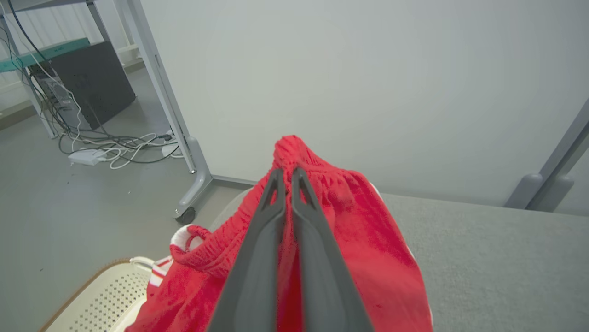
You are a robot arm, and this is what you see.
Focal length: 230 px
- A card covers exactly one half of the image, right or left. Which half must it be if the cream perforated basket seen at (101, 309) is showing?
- right
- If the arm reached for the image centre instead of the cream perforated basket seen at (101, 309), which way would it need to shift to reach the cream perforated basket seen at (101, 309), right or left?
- left
